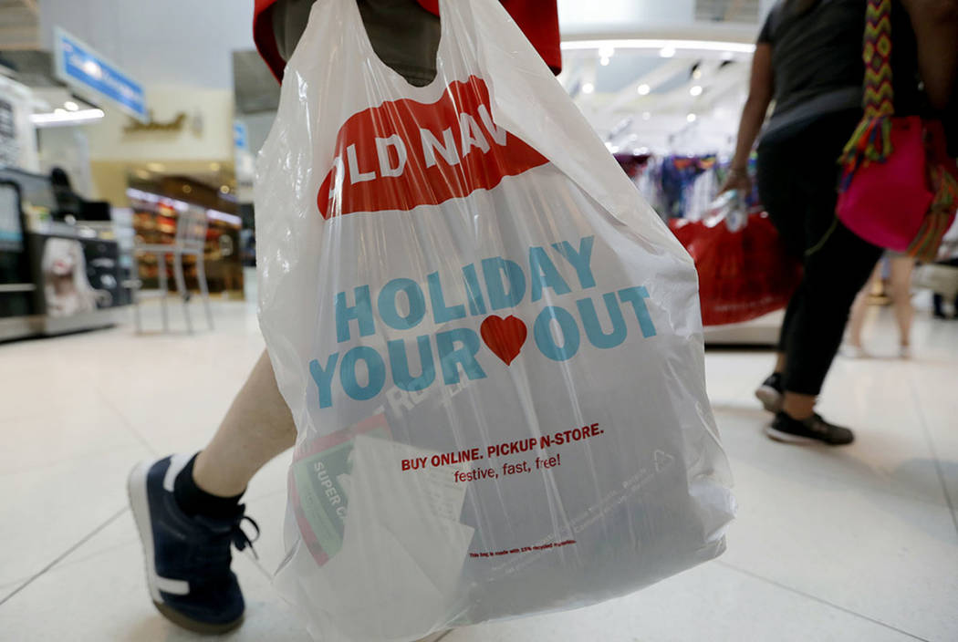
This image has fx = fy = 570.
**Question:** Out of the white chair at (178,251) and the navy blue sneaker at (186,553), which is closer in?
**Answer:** The navy blue sneaker

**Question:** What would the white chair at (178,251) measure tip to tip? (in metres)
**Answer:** 0.968 metres

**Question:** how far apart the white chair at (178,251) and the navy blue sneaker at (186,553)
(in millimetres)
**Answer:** 3708 millimetres

